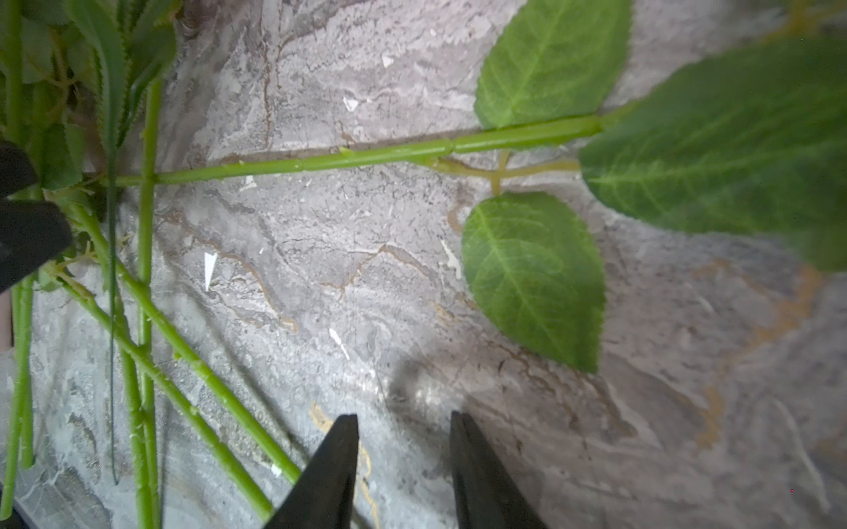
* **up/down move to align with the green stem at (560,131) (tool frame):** Up: 8.2 centimeters
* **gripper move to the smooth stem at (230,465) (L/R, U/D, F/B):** Left: 7.5 centimeters, down: 4.1 centimeters, forward: 1.3 centimeters
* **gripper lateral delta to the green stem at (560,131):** Right: 4.0 centimeters
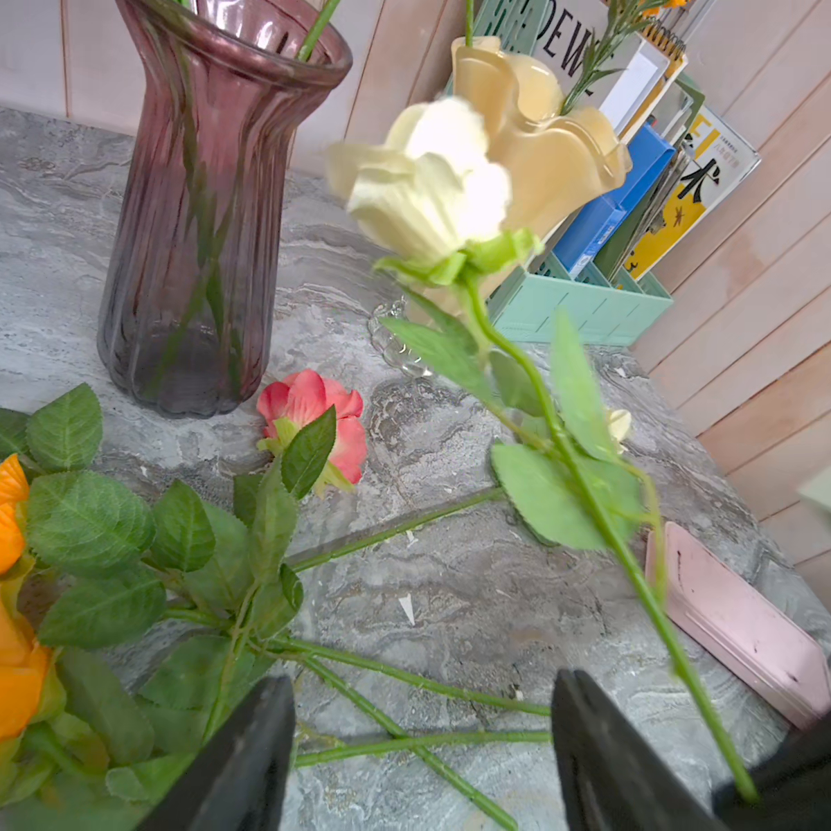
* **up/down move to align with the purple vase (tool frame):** Up: 11.4 centimeters
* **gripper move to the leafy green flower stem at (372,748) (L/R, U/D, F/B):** Left: 2.6 centimeters, down: 16.6 centimeters, forward: 8.5 centimeters
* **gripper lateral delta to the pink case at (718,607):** Right: 26.8 centimeters
